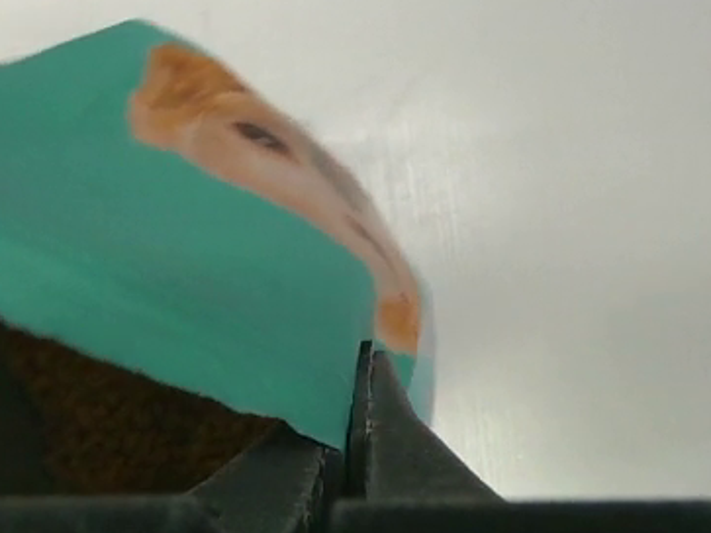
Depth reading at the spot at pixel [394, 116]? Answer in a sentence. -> The image puts the spot at pixel [394, 116] at a depth of 0.482 meters.
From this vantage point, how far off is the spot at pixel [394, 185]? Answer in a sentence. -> The camera sees the spot at pixel [394, 185] at a depth of 0.482 meters.
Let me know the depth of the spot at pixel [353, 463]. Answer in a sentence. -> As far as I can tell, the spot at pixel [353, 463] is 0.093 meters from the camera.
